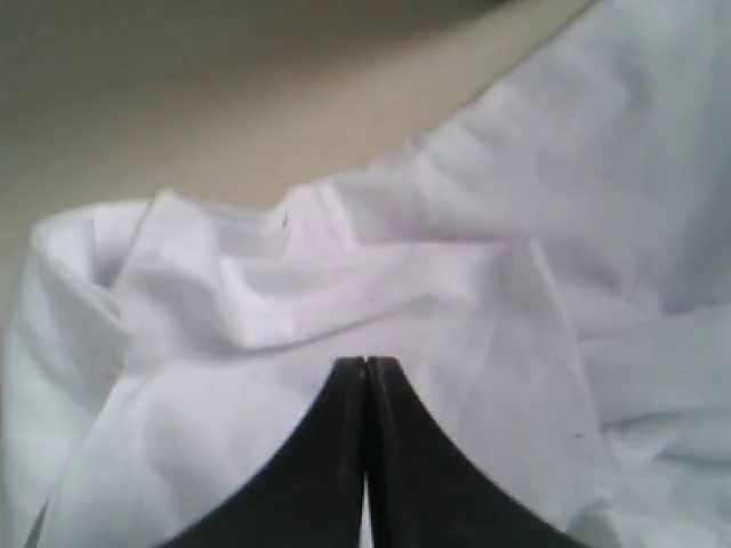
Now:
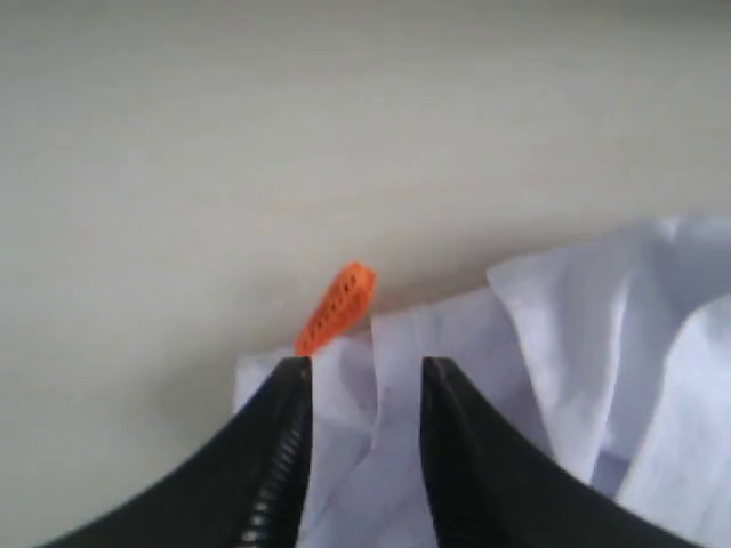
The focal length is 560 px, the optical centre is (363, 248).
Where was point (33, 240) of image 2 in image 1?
out of view
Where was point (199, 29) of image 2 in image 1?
out of view
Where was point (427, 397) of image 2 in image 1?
on the gripper
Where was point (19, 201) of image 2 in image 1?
out of view
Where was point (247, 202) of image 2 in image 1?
out of view
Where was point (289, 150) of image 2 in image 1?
out of view
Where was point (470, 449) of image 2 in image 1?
on the gripper
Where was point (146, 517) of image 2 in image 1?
on the gripper
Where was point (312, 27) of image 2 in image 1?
out of view
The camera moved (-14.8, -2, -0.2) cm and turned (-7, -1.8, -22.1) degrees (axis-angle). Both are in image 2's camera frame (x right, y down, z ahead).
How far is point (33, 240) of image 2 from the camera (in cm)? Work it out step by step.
Match in image 1: out of view, so can't triangulate
Depth ~ 31.6 cm
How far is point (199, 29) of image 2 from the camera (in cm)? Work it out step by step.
Match in image 1: out of view, so can't triangulate
Depth ~ 32.9 cm
